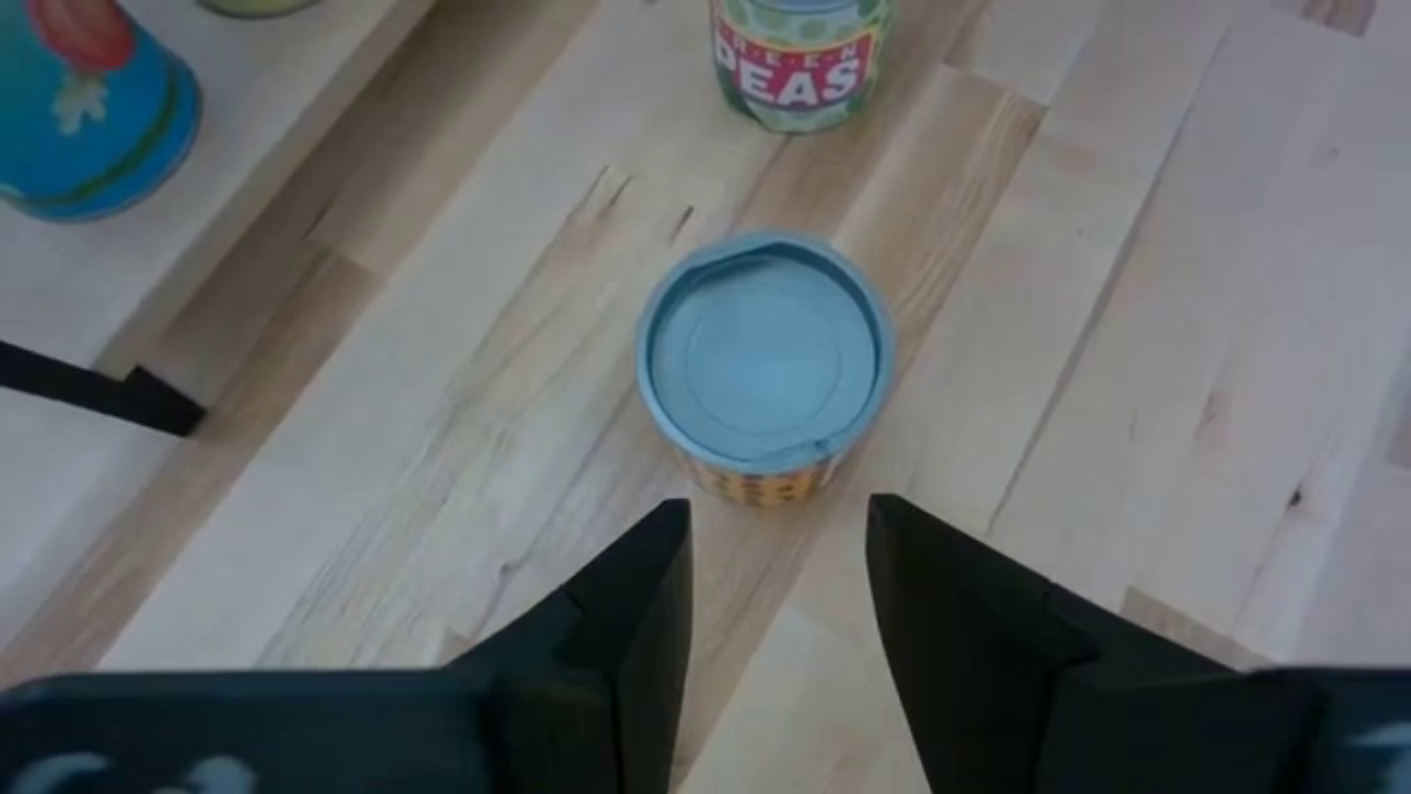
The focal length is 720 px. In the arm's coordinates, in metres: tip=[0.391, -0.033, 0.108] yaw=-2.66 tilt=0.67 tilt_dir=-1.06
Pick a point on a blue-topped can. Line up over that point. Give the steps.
Blue-topped can: at (100, 95)
Spot straight below the gripper: (755, 587)
Offset right in the picture ≈ -0.179 m
Offset up in the picture ≈ 0.124 m
Picture right, in the arm's axes = (cos(yaw), sin(yaw)) = (cos(-2.66), sin(-2.66)) = (-0.886, -0.463)
Picture up, in the arm's axes = (-sin(yaw), cos(yaw)) = (0.463, -0.886)
Move = offset right × picture right + offset up × picture up = -0.179 × (-0.886, -0.463) + 0.124 × (0.463, -0.886) = (0.216, -0.027) m
Goal = tip + move = (0.391, -0.033) + (0.216, -0.027) = (0.607, -0.060) m
Length of the move = √(0.216² + (-0.027)²) = 0.218 m
Lined up before moving (within 0.02 m)? 0.218 ≥ 0.02, so no
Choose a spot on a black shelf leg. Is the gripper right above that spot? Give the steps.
Black shelf leg: at (139, 400)
Spot straight below the gripper: (755, 587)
Offset right in the picture ≈ -0.192 m
Offset up in the picture ≈ 0.055 m
Picture right, in the arm's axes = (cos(yaw), sin(yaw)) = (cos(-2.66), sin(-2.66)) = (-0.886, -0.463)
Picture up, in the arm's axes = (-sin(yaw), cos(yaw)) = (0.463, -0.886)
Move = offset right × picture right + offset up × picture up = -0.192 × (-0.886, -0.463) + 0.055 × (0.463, -0.886) = (0.196, 0.040) m
Goal = tip + move = (0.391, -0.033) + (0.196, 0.040) = (0.587, 0.007) m
Length of the move = √(0.196² + 0.040²) = 0.200 m
Lined up (within 0.02 m)? 0.200 ≥ 0.02, so no
